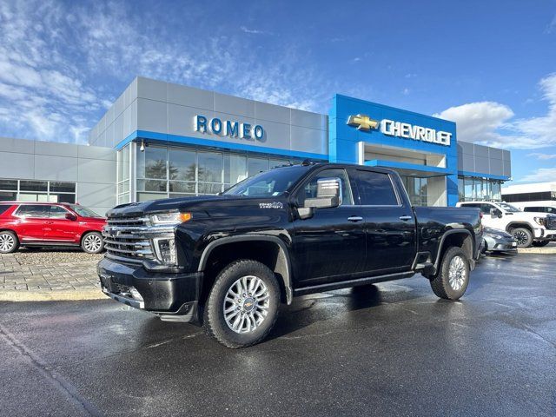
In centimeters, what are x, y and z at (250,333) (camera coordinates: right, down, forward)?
(-29, 130, 429)

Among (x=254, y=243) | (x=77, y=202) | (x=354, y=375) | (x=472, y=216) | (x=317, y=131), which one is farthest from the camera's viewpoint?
(x=317, y=131)

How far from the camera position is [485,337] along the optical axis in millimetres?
4727

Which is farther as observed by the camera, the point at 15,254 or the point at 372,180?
the point at 15,254

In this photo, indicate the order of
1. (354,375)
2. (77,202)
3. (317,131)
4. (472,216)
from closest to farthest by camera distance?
1. (354,375)
2. (472,216)
3. (77,202)
4. (317,131)

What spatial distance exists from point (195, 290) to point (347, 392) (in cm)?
165

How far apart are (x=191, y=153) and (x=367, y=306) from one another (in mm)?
16330

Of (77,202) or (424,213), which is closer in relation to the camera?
(424,213)

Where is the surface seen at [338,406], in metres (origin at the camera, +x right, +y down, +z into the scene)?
(0.44, 1.45, 3.02)

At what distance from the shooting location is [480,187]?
120ft

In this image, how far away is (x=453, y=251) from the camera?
6.61 meters

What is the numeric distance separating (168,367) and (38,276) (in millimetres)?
5915

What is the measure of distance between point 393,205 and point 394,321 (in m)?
1.61

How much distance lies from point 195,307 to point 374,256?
251 cm

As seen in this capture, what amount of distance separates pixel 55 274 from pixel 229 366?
21.2 feet

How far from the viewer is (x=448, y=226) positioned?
21.3ft

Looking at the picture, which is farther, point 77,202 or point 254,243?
point 77,202

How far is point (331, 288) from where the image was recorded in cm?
492

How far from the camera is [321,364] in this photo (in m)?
3.86

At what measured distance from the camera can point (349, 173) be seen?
558cm

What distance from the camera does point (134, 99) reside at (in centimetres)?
1900

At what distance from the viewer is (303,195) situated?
4879mm

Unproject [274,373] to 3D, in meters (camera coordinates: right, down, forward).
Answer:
(-0.03, 1.46, 3.63)
